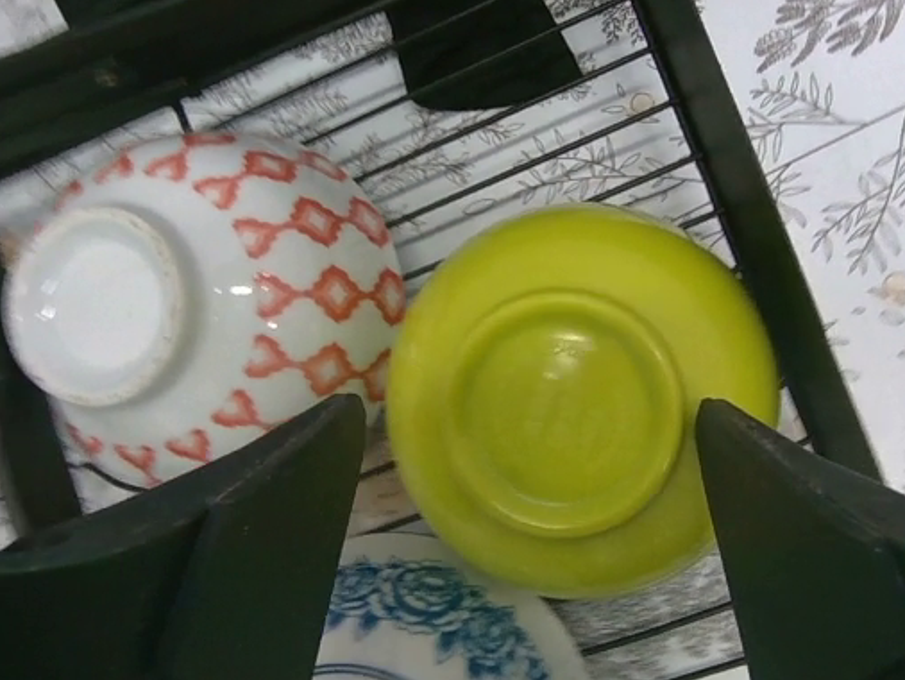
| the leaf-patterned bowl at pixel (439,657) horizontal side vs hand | left |
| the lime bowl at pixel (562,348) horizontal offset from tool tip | right by 0.7 cm |
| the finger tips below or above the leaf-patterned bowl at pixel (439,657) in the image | above |
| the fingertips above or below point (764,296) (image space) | below |
